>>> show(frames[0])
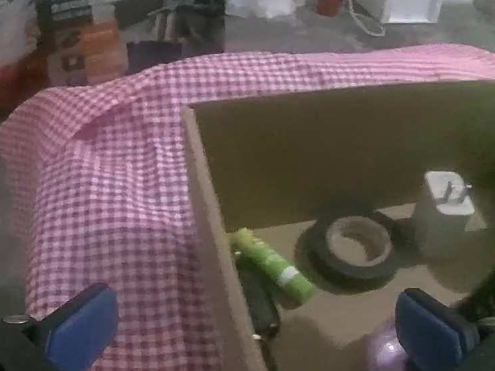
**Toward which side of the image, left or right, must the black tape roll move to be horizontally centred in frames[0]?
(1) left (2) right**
(1)

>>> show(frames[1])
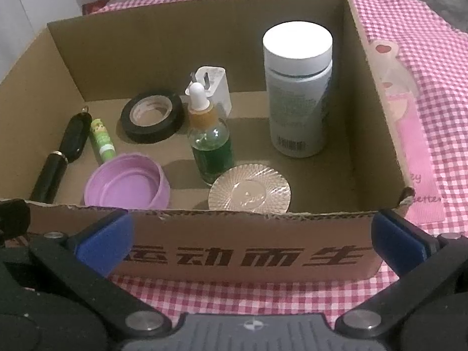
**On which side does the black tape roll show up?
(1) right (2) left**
(2)

